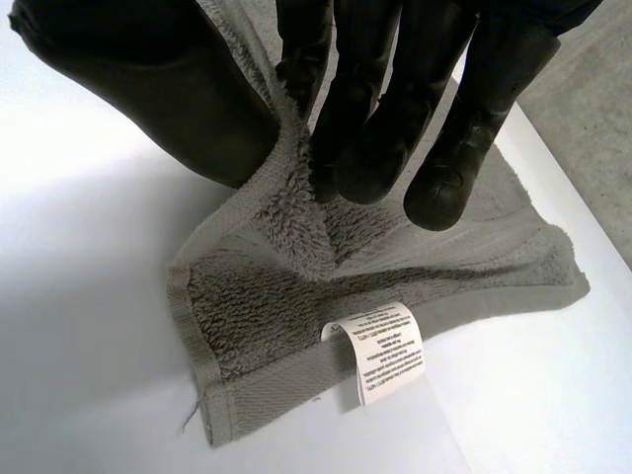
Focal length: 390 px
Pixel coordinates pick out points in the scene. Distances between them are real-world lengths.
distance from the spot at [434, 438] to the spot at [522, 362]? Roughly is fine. 11 centimetres
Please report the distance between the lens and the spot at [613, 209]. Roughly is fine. 57 centimetres
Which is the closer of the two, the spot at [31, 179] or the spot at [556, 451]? the spot at [31, 179]
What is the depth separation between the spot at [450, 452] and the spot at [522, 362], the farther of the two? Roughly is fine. 7 centimetres
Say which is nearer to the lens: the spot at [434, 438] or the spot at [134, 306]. the spot at [134, 306]
